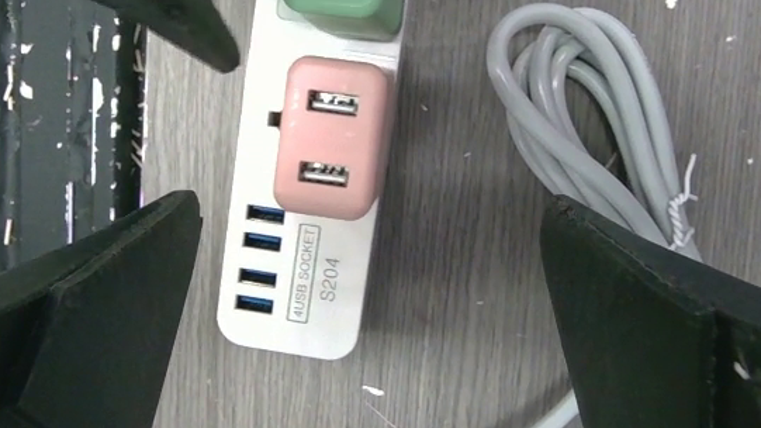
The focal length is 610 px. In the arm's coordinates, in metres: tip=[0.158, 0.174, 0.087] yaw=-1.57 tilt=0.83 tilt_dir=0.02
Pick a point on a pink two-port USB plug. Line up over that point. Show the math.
Pink two-port USB plug: pixel (336, 123)
Going straight down, the gripper lands at: (364, 206)
Offset right in the picture: about -0.007 m
Offset up in the picture: about 0.020 m
Picture right, in the arm's axes = (cos(yaw), sin(yaw)) = (cos(-1.57), sin(-1.57)) = (0.001, -1.000)
Picture up, in the arm's axes = (-sin(yaw), cos(yaw)) = (1.000, 0.001)
Move = offset right * picture right + offset up * picture up = -0.007 * (0.001, -1.000) + 0.020 * (1.000, 0.001) = (0.020, 0.007) m
Target = tip + move = (0.158, 0.174) + (0.020, 0.007) = (0.178, 0.181) m
Length of the move = sqrt(0.020^2 + 0.007^2) = 0.021 m
Lined up before moving (within 0.02 m)? 0.021 >= 0.02, so no
